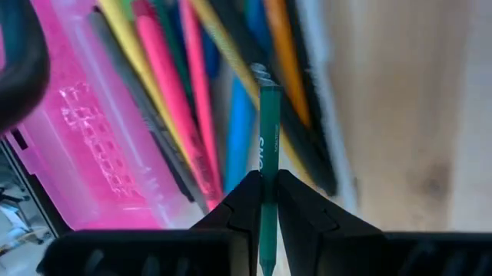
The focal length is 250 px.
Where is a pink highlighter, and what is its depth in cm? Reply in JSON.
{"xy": [147, 25], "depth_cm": 13.0}
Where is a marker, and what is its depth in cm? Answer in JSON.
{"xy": [173, 156], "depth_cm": 16.9}
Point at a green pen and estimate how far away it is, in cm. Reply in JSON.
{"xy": [267, 171], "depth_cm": 9.6}
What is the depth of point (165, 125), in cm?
16.0
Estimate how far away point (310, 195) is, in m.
0.080
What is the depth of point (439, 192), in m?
0.130
